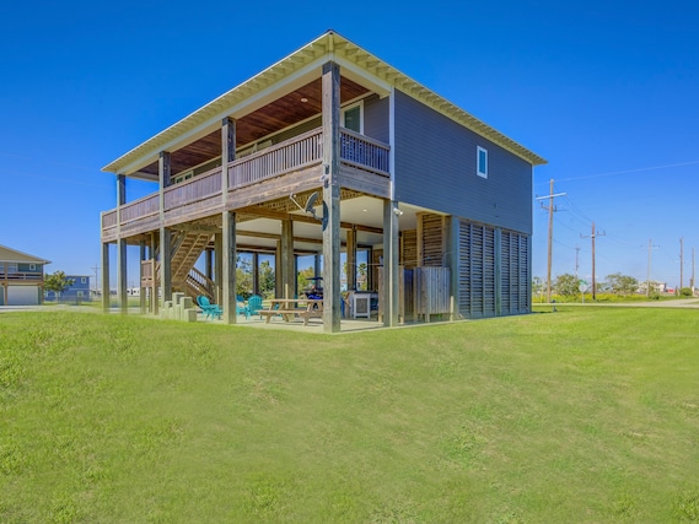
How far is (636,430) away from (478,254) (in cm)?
1094

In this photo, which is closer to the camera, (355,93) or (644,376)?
(644,376)

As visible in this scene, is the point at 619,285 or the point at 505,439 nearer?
the point at 505,439

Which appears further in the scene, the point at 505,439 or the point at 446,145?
the point at 446,145

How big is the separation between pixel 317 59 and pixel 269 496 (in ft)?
31.6

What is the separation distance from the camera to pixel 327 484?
3687mm

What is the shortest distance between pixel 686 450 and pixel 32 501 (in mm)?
6477

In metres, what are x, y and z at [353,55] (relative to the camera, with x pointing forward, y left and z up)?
(10.19, -0.09, 5.16)

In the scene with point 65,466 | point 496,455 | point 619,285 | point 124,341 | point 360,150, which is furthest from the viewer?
point 619,285

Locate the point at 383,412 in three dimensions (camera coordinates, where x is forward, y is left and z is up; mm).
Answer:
(5206, -438, -1926)

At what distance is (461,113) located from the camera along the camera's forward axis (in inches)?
561

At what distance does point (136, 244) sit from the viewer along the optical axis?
21064mm

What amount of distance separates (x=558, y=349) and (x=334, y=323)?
5.02 meters

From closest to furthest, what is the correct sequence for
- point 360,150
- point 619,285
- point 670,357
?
point 670,357 < point 360,150 < point 619,285

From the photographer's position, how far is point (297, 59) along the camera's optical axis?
10238 mm

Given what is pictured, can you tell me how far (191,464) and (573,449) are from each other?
4.11 metres

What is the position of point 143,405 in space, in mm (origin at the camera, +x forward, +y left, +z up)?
(4659, 2352, -1636)

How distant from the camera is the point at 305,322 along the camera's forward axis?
1130cm

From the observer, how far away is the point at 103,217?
21071 millimetres

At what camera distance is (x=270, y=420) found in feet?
15.4

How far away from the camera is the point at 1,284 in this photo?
139ft

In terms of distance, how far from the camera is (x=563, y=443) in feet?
15.6

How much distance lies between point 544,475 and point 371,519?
6.42ft
